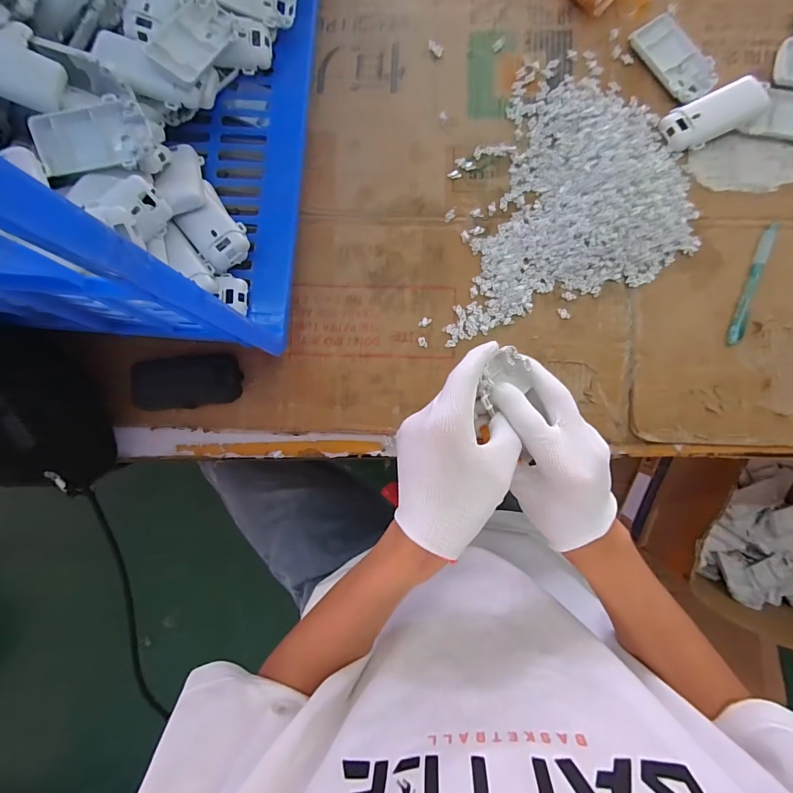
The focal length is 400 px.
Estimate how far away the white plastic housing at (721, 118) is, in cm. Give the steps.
Edge pixels: (663, 137), (767, 89)
Real span parallel to the image plane ≈ 12.0 cm
Apparent span = sqrt((767 - 663)^2 + (137 - 89)^2) = 115 px
Depth = focal length * real span / apparent span = 400 * 12.0 / 115 = 41.7 cm
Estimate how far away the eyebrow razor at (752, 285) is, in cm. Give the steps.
Edge pixels: (771, 224), (731, 346)
Real span parallel to the image plane ≈ 13.2 cm
Apparent span = sqrt((771 - 731)^2 + (346 - 224)^2) = 128 px
Depth = focal length * real span / apparent span = 400 * 13.2 / 128 = 41.2 cm
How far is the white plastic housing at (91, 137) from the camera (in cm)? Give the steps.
Edge pixels: (33, 143), (151, 128)
Real span parallel to the image plane ≈ 10.4 cm
Apparent span = sqrt((151 - 33)^2 + (143 - 128)^2) = 119 px
Depth = focal length * real span / apparent span = 400 * 10.4 / 119 = 35.0 cm
